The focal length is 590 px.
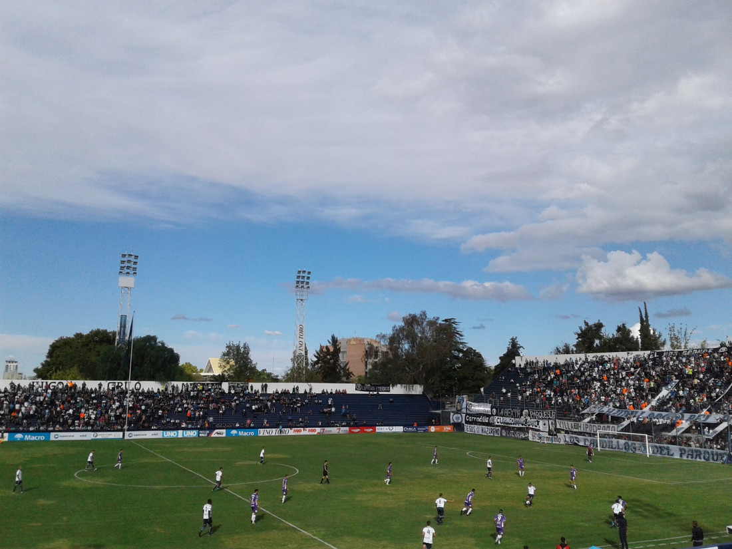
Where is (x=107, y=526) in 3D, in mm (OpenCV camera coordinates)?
(-12244, 11913, 28047)

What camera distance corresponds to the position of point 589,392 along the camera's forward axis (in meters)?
75.6

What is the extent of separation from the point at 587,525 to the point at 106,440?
181 feet

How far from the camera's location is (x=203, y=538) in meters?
26.1

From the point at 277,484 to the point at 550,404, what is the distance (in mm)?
49672

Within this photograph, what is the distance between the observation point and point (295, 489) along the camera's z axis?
38.0 m

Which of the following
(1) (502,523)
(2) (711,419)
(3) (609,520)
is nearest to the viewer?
(1) (502,523)

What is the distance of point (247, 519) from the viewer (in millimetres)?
29766

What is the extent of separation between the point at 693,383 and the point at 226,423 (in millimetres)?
56738

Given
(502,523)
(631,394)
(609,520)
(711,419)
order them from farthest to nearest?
(631,394) > (711,419) > (609,520) > (502,523)

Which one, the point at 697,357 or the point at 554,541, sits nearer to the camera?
the point at 554,541

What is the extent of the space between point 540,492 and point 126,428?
5050cm

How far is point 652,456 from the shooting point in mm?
55469

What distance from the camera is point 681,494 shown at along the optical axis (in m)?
36.8

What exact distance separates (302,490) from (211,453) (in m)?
21.6

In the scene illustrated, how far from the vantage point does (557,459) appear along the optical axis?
5412 centimetres

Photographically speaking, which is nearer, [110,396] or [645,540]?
[645,540]

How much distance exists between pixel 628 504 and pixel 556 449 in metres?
29.1

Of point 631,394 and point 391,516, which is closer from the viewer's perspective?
point 391,516

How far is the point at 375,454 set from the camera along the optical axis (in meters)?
57.3

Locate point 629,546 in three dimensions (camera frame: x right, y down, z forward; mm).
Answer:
(11487, 11849, 25781)

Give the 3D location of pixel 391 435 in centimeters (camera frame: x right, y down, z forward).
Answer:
(340, 2140, 7869)

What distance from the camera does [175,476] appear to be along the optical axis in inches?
1665
